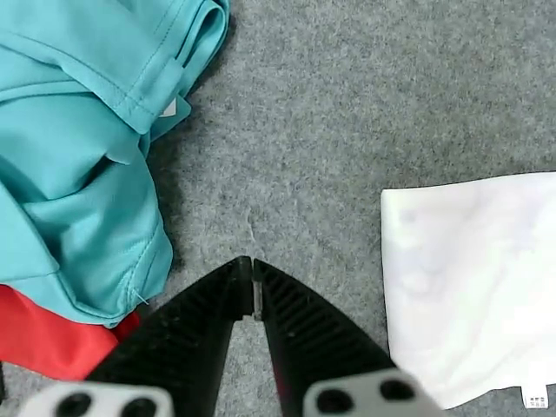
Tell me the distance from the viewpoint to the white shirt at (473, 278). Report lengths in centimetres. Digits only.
27.1

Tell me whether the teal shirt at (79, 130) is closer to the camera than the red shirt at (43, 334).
yep

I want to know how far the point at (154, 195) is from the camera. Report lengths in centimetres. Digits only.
23.0

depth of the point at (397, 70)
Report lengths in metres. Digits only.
0.259

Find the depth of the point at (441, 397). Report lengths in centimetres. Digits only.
27.6

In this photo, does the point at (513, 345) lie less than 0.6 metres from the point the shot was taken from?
yep

